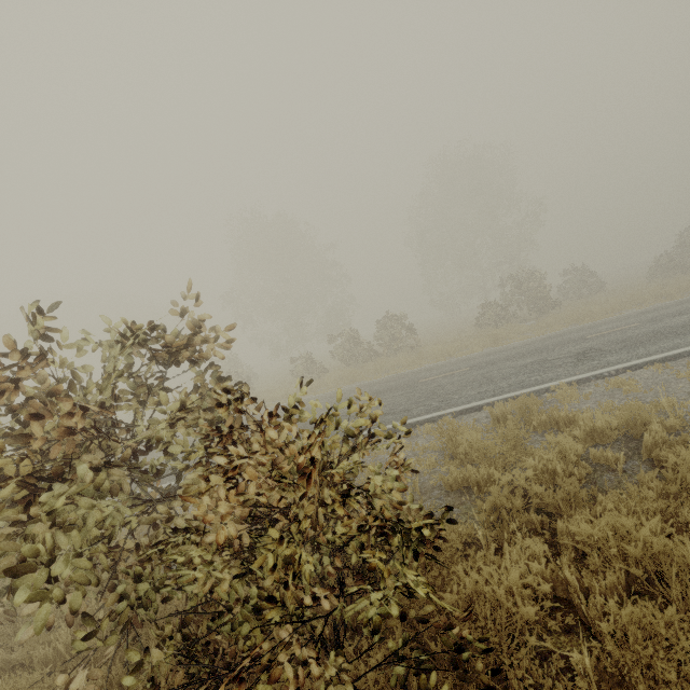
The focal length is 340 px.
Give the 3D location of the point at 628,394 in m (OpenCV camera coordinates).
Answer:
(5.56, 0.96, 6.78)

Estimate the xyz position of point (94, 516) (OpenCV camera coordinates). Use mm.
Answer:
(-1974, 1354, 2717)

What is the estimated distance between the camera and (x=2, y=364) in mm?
3180

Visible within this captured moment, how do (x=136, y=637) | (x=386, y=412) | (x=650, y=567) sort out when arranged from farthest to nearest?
(x=386, y=412) → (x=136, y=637) → (x=650, y=567)

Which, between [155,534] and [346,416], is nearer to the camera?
[155,534]

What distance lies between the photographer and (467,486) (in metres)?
5.05

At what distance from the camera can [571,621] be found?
2.87m

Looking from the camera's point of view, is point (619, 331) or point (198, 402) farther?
point (619, 331)

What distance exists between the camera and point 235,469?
190 centimetres

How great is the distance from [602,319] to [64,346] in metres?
18.3

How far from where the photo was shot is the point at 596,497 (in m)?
4.26

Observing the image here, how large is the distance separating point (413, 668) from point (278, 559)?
1156mm

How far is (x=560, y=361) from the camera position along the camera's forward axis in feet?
31.6

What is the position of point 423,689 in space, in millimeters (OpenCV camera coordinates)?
(492, 2167, 2170)

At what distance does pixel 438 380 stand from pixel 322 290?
3272 centimetres

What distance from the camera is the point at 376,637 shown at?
2.22 meters

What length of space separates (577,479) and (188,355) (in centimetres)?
496

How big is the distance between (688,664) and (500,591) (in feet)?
3.58

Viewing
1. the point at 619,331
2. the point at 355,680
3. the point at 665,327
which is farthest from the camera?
the point at 619,331

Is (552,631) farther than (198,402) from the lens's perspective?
No
